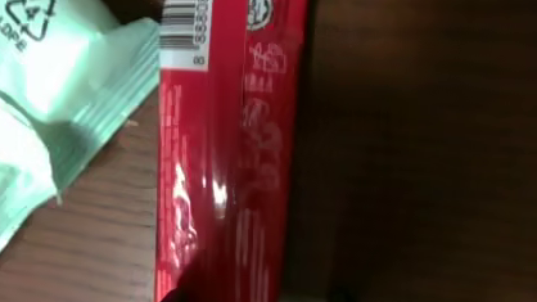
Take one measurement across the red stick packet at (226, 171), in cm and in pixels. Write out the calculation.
Actual span: about 2.7 cm
Edge pixels: (160, 170), (288, 172)
Apparent span = sqrt((288 - 160)^2 + (172 - 170)^2) = 128 px
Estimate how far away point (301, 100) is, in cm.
9.3
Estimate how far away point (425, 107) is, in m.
0.09
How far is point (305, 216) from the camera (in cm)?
9.7
